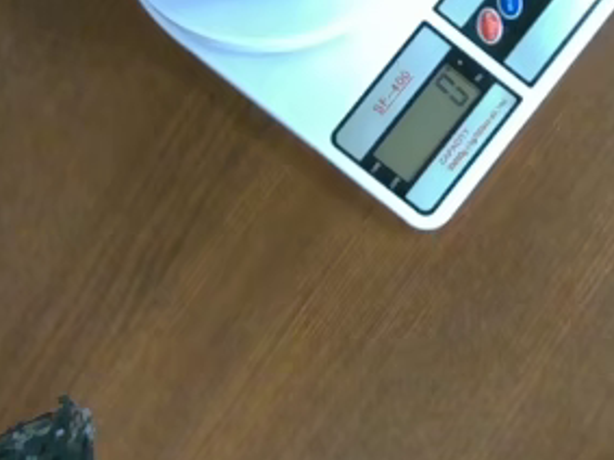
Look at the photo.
Query: How far away from the viewer does the spot at (380,202) sit?
Result: 32.4 cm
Query: In this picture, how far from the camera is the spot at (380,350)?
Result: 31.9 cm
Query: Estimate how far from the lens the spot at (287,239) is.
Result: 33.2 cm
Query: Where along the depth axis is the spot at (326,85), counting from the camera?
Result: 31.0 cm
Query: Give me the range from the camera to the spot at (176,57).
Result: 35.2 cm
Query: Distance between the spot at (380,202) and the spot at (176,57) please
Result: 12.2 cm
